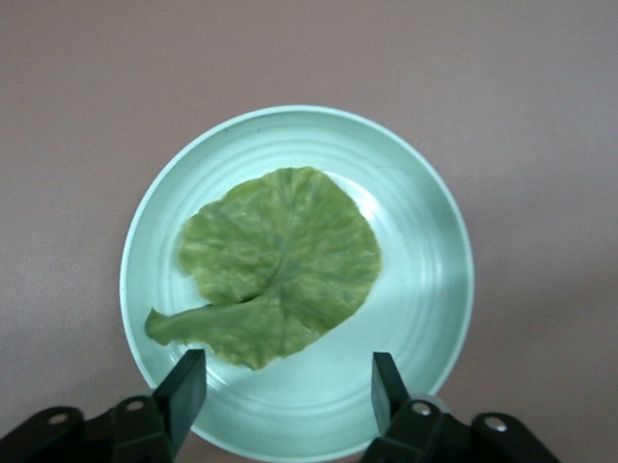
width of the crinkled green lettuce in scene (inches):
5.3
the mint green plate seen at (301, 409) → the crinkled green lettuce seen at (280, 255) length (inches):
3.6
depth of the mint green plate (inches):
8.6
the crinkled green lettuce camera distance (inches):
8.7
